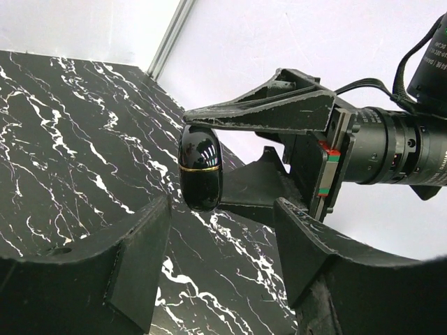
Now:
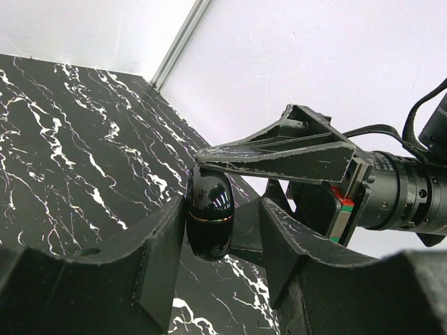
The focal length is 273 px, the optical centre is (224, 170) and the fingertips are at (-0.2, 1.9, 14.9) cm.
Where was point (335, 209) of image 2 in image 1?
[322, 160]
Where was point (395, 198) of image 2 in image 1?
[384, 149]
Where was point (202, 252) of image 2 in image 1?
[196, 204]
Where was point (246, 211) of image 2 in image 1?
[240, 174]
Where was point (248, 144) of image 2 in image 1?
[237, 104]
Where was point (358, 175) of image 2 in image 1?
[342, 125]
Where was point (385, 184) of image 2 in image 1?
[373, 136]
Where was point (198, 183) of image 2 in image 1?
[187, 139]
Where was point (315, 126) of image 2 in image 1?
[301, 84]
